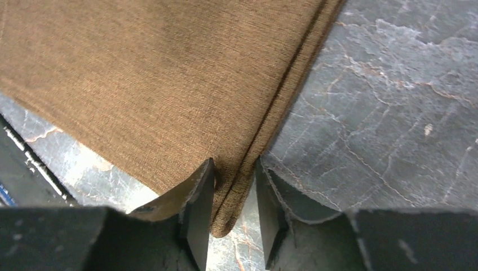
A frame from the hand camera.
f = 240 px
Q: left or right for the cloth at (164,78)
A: left
